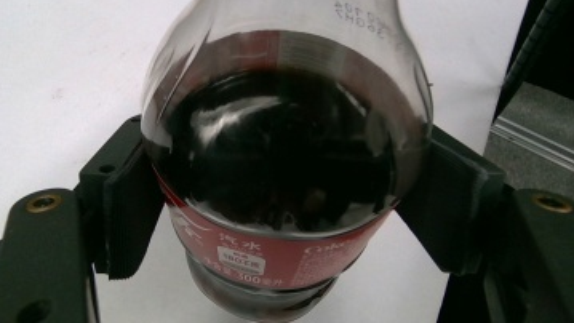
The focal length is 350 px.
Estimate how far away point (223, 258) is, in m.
0.080
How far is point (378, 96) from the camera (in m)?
0.067
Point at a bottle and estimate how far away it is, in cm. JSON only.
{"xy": [285, 123], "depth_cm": 6.5}
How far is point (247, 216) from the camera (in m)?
0.069
